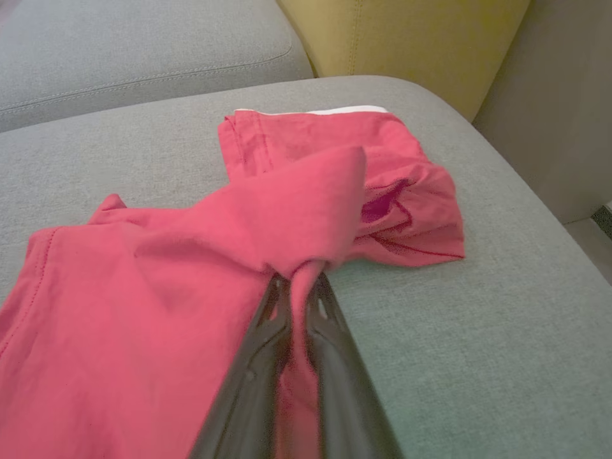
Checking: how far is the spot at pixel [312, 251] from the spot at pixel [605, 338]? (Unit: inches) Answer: 8.8in.
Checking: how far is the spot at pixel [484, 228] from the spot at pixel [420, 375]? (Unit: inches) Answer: 5.1in.
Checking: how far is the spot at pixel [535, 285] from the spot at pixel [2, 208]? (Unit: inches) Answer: 15.7in.
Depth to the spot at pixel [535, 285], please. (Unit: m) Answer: 0.216m.
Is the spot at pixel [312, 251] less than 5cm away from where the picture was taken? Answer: No.
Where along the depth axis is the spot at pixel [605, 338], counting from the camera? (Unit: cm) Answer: 19.3cm.
